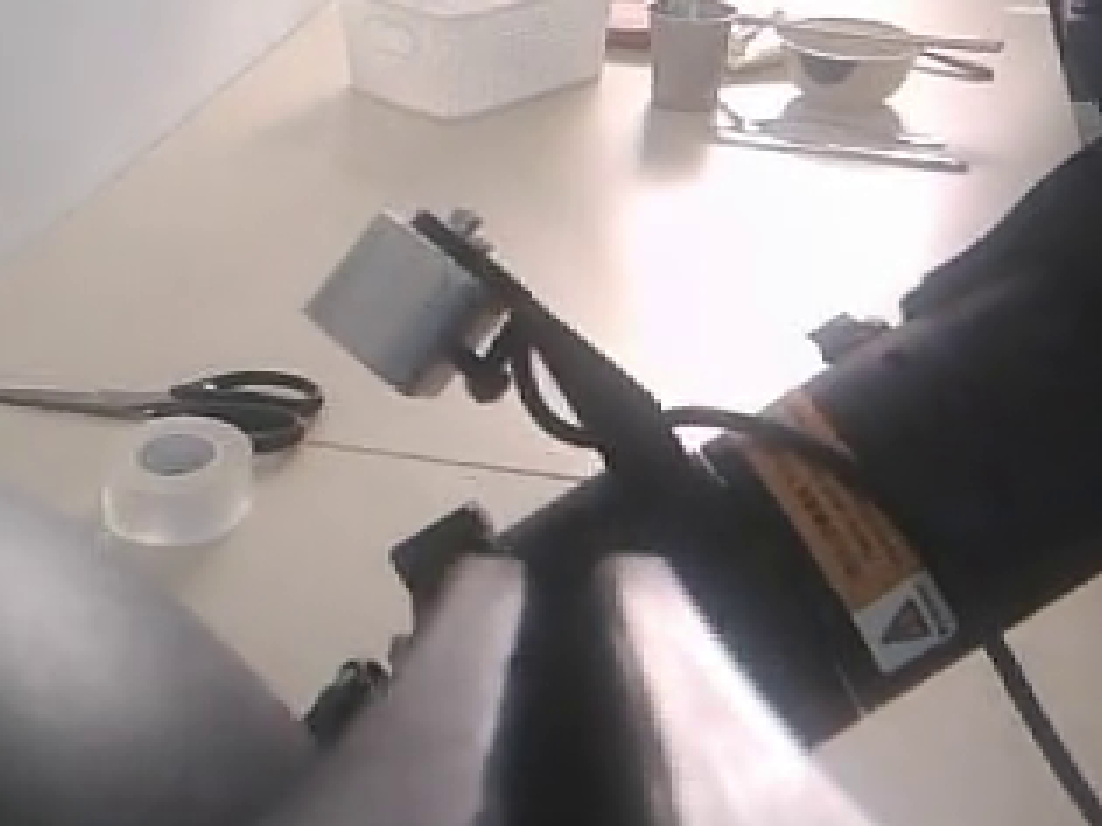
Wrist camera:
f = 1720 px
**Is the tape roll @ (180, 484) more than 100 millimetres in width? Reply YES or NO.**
NO.

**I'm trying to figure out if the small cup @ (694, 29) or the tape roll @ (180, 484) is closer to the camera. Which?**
tape roll

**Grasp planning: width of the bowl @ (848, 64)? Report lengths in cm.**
9.4

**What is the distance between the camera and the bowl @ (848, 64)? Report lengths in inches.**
51.0

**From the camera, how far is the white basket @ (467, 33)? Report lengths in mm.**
1241

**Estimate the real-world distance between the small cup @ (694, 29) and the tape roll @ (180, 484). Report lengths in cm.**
65.3

